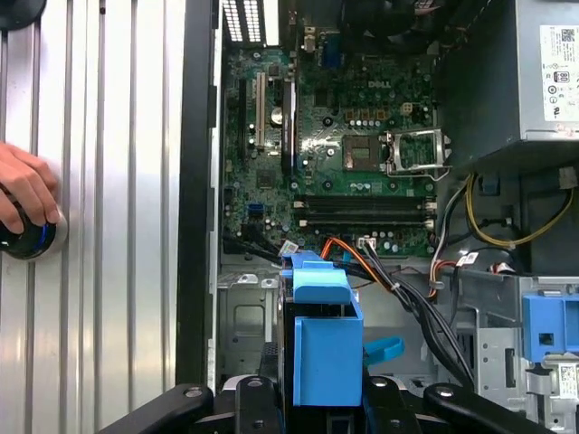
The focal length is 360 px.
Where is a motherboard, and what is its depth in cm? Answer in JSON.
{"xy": [312, 117], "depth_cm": 42.0}
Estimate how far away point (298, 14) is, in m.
0.36
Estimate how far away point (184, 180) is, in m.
0.25
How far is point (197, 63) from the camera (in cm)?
26.0
